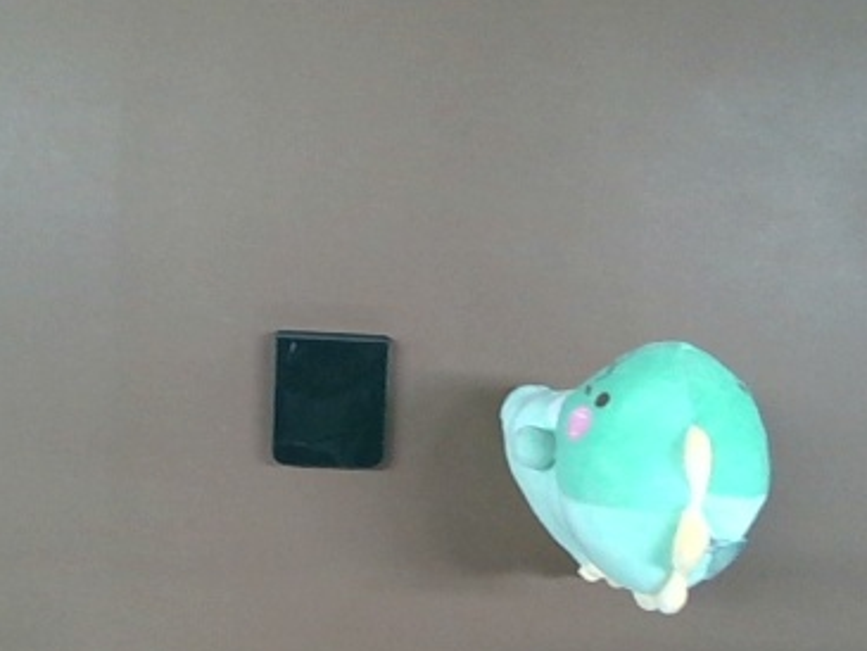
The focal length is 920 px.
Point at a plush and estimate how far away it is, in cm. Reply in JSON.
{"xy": [640, 466], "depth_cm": 42.8}
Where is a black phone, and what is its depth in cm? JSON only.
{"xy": [333, 374], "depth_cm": 59.0}
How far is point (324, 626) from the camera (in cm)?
61.8
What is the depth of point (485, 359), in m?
0.594
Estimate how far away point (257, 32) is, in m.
0.556
